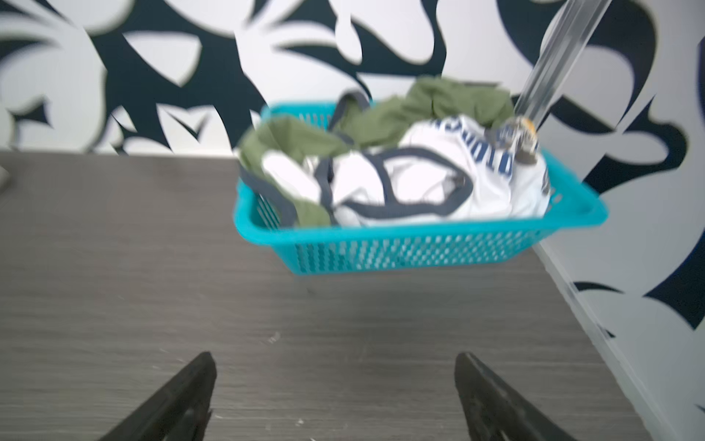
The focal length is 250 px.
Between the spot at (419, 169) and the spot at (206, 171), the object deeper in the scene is the spot at (206, 171).
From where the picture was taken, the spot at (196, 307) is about 28.0 cm away.
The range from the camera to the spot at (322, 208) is 24.0 cm.
